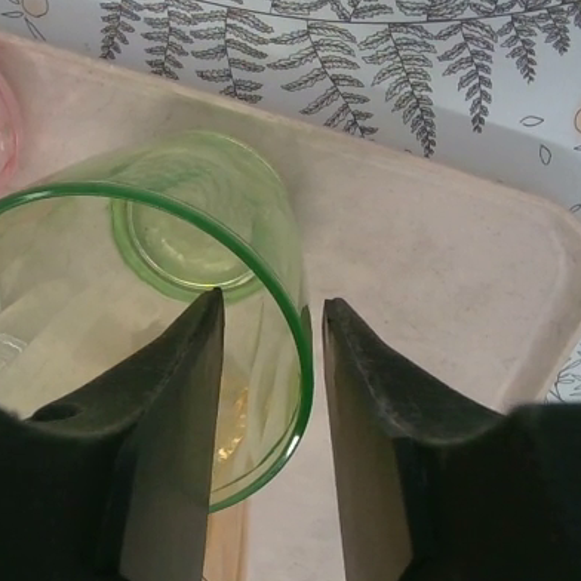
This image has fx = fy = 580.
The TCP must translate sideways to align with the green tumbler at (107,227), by 5.7 centimeters to the left.
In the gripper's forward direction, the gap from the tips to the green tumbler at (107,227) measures 4.7 centimeters.
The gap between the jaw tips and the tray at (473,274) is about 8.7 centimeters.
